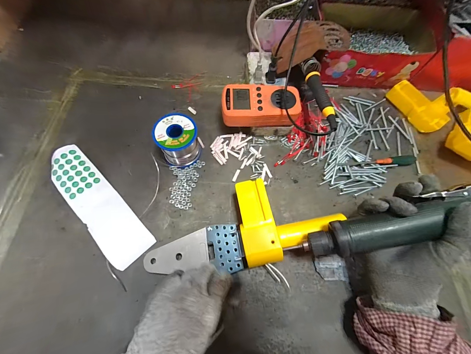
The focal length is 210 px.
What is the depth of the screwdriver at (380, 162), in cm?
37.8
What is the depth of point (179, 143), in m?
0.319
